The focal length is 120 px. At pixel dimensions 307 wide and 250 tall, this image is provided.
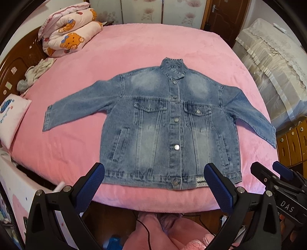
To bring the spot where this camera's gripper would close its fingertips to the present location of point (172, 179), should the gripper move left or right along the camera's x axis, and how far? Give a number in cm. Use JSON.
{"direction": "right", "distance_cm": 5.7}

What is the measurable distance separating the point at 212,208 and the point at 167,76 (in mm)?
606

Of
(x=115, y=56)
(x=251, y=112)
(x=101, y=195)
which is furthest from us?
(x=115, y=56)

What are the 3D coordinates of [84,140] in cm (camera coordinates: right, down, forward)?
(-26.8, 3.7, 39.9)

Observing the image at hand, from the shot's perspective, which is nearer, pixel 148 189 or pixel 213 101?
pixel 148 189

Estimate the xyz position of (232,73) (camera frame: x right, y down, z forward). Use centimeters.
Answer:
(52.5, -38.4, 60.2)

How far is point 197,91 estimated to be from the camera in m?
0.51

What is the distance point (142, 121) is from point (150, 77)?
0.776 ft

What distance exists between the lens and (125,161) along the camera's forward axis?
381mm

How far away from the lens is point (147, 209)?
1.141ft

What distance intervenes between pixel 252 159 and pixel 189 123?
0.35m

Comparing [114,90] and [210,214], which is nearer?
[114,90]

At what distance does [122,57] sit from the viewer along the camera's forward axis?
0.64 metres

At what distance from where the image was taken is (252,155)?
0.39 metres

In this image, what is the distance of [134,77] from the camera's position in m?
0.53

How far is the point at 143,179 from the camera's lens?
0.36 m

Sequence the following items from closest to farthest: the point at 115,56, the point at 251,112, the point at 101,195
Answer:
the point at 101,195, the point at 251,112, the point at 115,56

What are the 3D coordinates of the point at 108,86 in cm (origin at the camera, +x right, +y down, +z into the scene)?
(-22.2, -21.1, 50.6)

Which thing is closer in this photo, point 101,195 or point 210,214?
point 101,195

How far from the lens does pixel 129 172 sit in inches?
14.47

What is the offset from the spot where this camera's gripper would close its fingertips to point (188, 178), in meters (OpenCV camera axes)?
(0.111, 0.118, 0.220)

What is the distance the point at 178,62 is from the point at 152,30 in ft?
2.34

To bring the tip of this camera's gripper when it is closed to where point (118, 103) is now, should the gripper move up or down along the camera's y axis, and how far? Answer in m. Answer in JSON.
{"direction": "up", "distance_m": 0.145}

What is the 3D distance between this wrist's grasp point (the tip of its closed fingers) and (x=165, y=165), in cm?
26.3

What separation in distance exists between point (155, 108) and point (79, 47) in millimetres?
1054

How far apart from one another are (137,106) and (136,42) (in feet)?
2.23

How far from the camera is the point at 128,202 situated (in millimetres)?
348
